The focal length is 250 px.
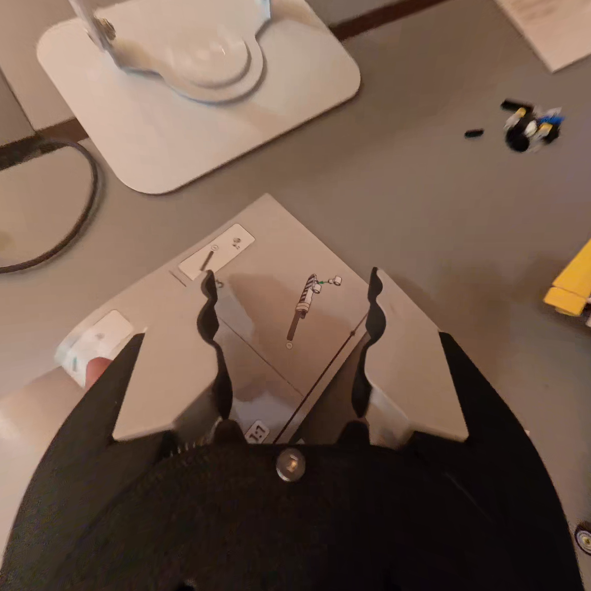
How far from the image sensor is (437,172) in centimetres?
21.9

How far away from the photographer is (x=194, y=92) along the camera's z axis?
7.67 inches

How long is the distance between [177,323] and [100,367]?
75mm

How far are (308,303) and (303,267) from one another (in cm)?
2.7

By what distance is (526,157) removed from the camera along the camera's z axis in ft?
0.766

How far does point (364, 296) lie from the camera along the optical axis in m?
0.186

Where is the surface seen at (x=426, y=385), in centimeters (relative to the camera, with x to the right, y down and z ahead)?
(3.7, 2.5, 7.0)

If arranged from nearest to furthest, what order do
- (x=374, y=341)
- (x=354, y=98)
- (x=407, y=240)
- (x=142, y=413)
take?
(x=142, y=413) → (x=374, y=341) → (x=407, y=240) → (x=354, y=98)

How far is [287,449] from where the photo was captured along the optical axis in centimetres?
5.3

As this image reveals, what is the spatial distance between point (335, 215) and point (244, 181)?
77mm

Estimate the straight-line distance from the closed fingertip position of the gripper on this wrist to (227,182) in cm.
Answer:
10.0

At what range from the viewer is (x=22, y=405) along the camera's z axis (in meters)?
0.131

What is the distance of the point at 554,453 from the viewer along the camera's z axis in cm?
18.3

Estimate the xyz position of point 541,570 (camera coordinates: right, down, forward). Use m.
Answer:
(0.040, 0.045, 0.041)

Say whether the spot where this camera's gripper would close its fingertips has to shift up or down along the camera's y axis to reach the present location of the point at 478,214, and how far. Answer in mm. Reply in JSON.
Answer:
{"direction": "up", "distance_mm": 56}

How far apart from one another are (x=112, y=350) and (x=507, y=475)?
0.537 feet

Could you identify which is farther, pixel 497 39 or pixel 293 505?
pixel 497 39

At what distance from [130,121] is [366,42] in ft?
0.746

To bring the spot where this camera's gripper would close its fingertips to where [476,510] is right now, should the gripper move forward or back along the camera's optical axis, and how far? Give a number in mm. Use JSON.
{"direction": "back", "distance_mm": 108}

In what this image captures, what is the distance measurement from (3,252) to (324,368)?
0.741ft

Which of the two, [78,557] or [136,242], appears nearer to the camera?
[78,557]

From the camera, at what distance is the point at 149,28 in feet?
0.660

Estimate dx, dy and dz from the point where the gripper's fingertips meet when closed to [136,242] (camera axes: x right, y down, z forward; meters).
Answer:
(-0.113, -0.023, 0.024)

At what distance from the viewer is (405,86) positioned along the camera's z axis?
232mm

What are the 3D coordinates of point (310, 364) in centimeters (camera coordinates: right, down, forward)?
(0.9, 4.5, 16.0)

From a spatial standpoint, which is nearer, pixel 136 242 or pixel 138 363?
pixel 138 363

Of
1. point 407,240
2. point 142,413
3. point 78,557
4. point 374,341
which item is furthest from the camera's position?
point 407,240
